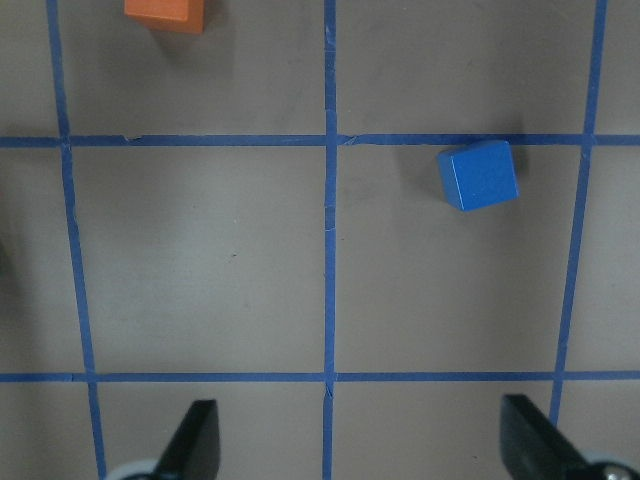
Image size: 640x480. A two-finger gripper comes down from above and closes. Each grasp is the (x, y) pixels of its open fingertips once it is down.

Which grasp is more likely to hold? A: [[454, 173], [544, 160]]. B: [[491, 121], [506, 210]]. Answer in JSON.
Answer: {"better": "B", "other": "finger_hits_object"}

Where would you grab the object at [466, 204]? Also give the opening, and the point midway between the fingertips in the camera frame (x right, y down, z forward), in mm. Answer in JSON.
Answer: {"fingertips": [[462, 134], [478, 213]], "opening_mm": 73, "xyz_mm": [133, -60, 415]}

